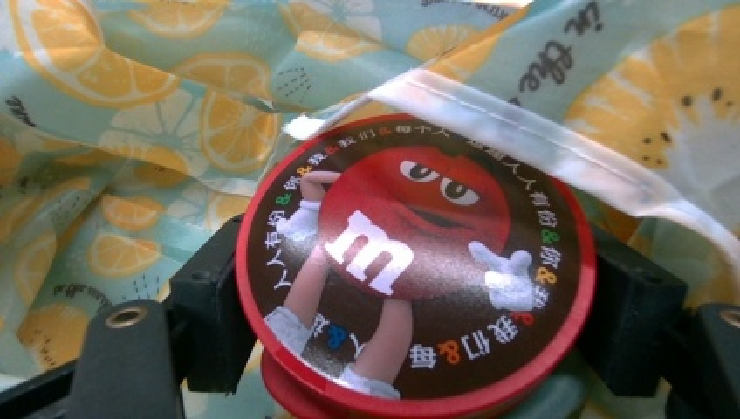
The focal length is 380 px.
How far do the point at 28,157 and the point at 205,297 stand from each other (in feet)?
0.39

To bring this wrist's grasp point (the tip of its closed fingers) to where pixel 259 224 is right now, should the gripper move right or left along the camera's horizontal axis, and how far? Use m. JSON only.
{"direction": "left", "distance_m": 0.031}

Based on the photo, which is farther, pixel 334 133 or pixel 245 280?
pixel 334 133

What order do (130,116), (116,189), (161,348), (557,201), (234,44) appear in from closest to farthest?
1. (161,348)
2. (557,201)
3. (130,116)
4. (234,44)
5. (116,189)

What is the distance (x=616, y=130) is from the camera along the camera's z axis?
7.9cm

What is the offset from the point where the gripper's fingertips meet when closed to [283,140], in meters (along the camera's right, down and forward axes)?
(-0.044, -0.035, 0.045)

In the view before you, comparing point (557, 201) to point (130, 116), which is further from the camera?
point (130, 116)

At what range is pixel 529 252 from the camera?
0.233 feet

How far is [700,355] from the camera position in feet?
0.18

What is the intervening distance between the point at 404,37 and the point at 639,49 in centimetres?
6.9

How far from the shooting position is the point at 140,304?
66mm

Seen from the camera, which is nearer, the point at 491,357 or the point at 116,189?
the point at 491,357

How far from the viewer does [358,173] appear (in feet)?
0.28

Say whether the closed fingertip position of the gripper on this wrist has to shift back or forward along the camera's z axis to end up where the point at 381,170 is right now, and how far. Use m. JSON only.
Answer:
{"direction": "back", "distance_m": 0.028}

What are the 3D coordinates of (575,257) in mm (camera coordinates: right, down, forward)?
(38, 9, 70)

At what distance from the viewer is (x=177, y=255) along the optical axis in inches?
5.95

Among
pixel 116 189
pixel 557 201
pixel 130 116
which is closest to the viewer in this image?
pixel 557 201

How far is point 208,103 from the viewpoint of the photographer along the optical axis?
132mm

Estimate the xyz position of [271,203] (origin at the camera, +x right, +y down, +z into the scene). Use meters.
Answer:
(-0.021, -0.001, 0.080)

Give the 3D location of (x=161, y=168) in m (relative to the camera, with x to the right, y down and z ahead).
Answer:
(-0.090, -0.018, 0.163)

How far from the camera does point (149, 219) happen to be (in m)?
0.16

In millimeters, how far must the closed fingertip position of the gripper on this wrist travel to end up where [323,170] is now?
37

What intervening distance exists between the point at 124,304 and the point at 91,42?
0.08 m

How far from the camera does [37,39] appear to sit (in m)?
0.10

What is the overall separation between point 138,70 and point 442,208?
0.10 m

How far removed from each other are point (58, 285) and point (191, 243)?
0.05m

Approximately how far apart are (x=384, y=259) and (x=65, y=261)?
0.14 metres
